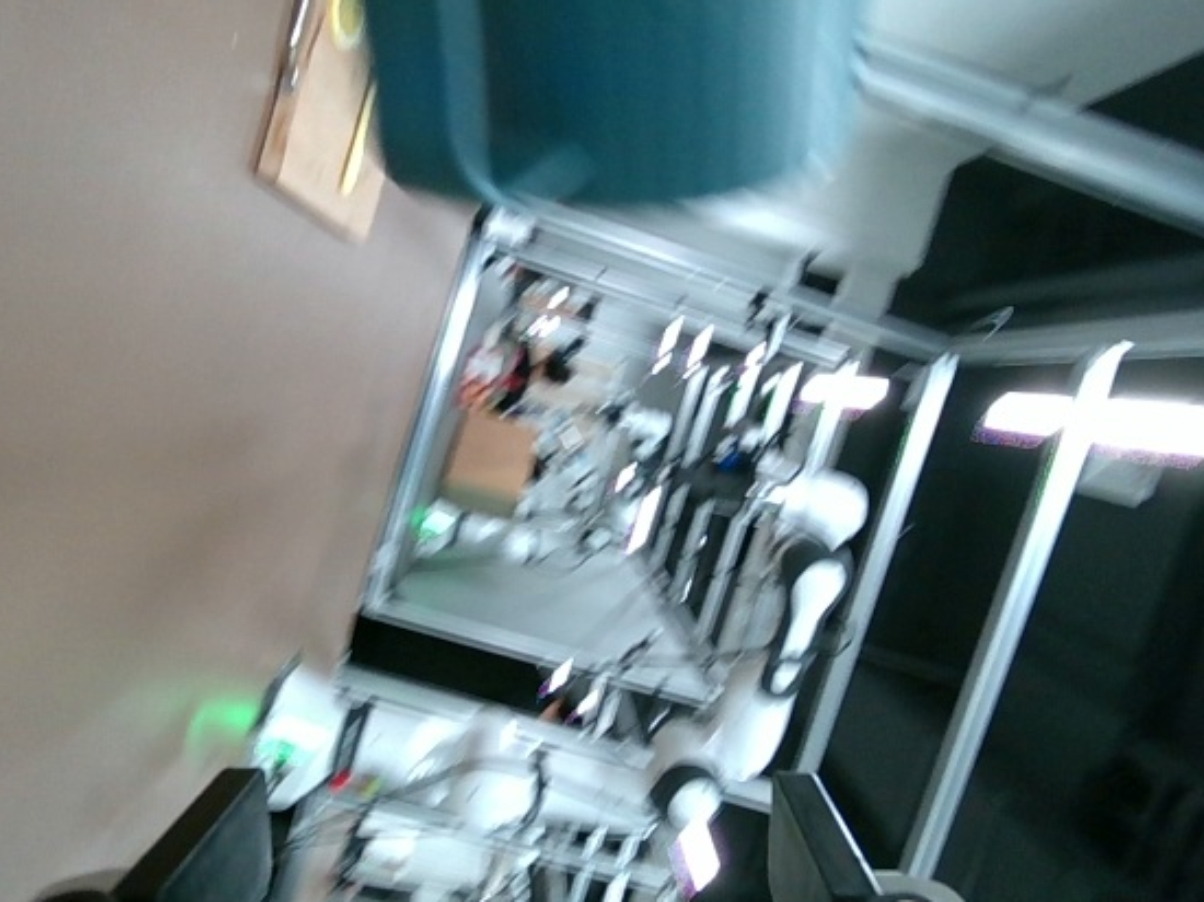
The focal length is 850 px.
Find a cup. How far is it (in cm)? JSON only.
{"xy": [616, 60], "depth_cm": 14.0}
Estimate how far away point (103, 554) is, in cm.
56.9
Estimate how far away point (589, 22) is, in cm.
13.7
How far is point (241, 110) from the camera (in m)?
0.572
